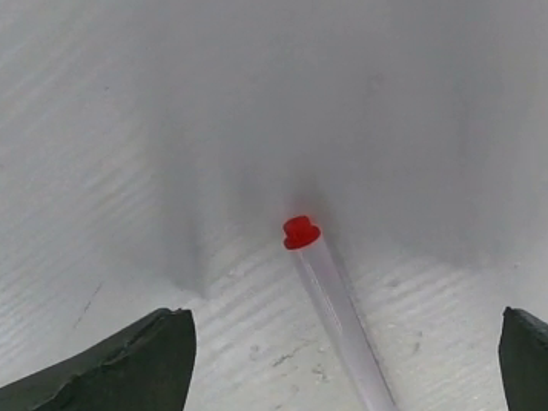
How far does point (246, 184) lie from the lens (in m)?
0.15

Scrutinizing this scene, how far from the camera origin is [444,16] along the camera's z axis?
138 mm

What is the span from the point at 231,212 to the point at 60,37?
5.5 centimetres

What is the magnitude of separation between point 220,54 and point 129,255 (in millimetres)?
56

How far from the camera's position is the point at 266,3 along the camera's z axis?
0.452ft

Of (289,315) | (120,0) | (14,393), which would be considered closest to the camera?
(14,393)

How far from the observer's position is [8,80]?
0.14 meters

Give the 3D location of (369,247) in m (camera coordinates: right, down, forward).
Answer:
(0.025, 0.011, 0.158)

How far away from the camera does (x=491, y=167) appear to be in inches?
5.91

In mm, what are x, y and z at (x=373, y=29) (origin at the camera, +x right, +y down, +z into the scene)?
(23, -40, 139)

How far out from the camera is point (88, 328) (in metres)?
0.17

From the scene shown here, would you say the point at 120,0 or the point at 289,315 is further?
the point at 289,315

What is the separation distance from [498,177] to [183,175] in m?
0.08

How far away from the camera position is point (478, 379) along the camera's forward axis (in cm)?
17.3

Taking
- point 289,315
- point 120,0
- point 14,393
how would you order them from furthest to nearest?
1. point 289,315
2. point 120,0
3. point 14,393

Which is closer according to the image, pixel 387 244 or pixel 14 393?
pixel 14 393

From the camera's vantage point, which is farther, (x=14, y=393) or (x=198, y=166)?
(x=198, y=166)

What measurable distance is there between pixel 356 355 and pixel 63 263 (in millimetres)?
83

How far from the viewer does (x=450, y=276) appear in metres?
0.16

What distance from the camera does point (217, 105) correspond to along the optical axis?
5.75 inches

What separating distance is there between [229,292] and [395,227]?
4.8 centimetres

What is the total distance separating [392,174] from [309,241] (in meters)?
0.03

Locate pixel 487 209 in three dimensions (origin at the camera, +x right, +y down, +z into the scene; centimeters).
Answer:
(5.6, 0.1, 15.4)
